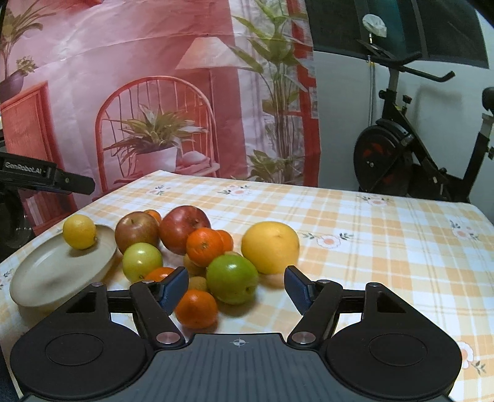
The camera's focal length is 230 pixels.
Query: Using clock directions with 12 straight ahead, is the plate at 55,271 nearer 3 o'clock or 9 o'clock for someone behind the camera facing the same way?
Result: 9 o'clock
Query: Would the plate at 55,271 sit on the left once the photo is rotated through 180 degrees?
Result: no
